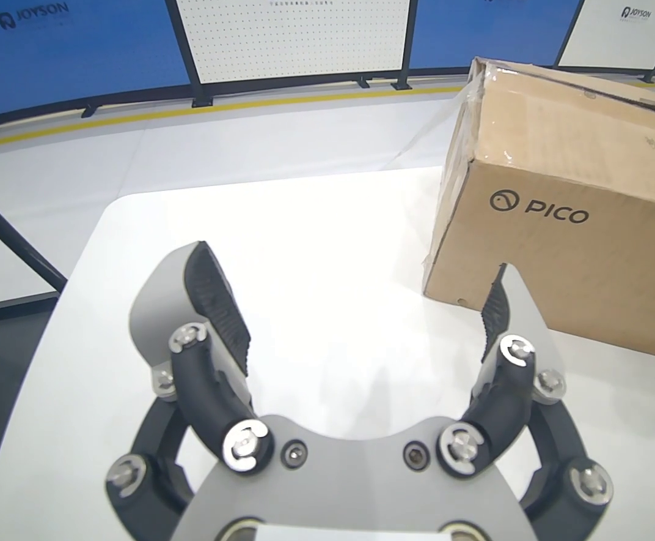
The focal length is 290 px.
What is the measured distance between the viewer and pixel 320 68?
1.96 metres

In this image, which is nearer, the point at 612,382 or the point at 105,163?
the point at 612,382

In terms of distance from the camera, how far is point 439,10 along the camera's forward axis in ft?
5.80

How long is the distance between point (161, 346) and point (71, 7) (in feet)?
7.82

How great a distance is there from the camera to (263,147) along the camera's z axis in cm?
162.0

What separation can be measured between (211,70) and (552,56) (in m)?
2.76

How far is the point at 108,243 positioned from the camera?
366 millimetres

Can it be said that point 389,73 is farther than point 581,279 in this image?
Yes

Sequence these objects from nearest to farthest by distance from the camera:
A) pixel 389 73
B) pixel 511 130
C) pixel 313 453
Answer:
1. pixel 313 453
2. pixel 511 130
3. pixel 389 73

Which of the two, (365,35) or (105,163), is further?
(365,35)

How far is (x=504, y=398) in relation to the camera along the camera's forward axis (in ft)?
0.23

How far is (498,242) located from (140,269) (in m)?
0.36

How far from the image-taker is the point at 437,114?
1.84m

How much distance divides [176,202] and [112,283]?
13.4 cm

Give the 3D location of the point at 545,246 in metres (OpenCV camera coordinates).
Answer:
(0.159, -0.016, 0.196)

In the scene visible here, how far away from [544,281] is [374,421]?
0.18 metres

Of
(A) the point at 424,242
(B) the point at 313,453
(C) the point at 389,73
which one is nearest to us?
(B) the point at 313,453

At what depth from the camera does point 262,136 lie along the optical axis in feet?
5.56

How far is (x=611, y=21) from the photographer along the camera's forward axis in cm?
191.4

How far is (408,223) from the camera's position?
1.215 feet

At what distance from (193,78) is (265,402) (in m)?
2.27

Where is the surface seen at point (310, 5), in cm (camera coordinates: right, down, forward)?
(-12.2, -164.1, 165.8)

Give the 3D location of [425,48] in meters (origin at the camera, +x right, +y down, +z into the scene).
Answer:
(0.715, -1.647, 1.955)
